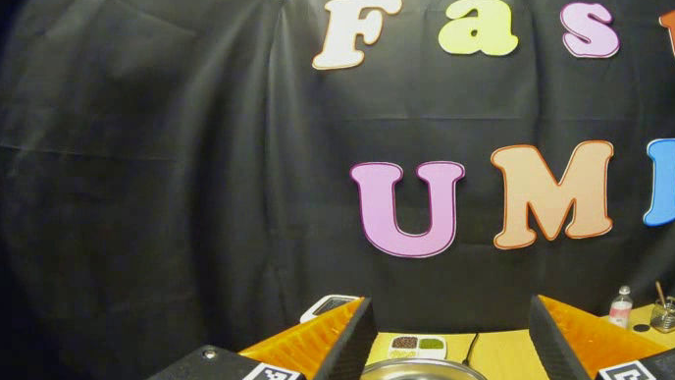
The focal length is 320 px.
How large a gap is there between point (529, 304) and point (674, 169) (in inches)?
25.19

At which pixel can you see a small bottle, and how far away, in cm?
(621, 306), 49.7 cm

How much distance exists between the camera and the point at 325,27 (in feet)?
3.05

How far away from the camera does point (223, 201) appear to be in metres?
0.86

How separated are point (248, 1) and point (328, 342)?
122.3 centimetres

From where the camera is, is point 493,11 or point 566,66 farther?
point 493,11

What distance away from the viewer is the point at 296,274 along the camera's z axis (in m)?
0.96

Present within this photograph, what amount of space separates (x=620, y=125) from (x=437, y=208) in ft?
1.90

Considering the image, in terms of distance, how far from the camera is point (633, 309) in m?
0.59

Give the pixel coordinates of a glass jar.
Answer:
[667,313]

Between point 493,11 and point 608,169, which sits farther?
point 493,11

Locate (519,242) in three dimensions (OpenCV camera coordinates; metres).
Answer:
(0.456, 0.166, 0.702)

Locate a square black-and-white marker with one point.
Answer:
(272, 377)

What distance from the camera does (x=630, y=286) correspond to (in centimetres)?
59.1

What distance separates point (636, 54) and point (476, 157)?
62.5cm

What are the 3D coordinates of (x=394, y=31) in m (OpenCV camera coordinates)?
(0.140, -0.535, 0.825)

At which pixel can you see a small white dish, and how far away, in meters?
[416,344], 0.770 meters

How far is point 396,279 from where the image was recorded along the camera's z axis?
2.785 ft

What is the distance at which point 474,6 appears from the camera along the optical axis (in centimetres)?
72.3

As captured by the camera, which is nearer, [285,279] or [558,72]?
[558,72]

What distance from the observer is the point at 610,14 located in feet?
1.71
